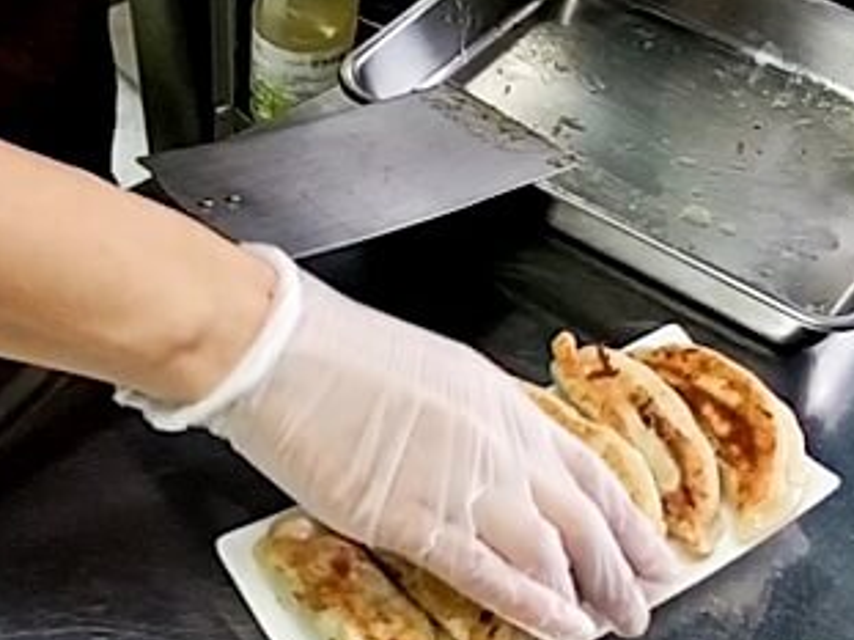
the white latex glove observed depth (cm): 91.0
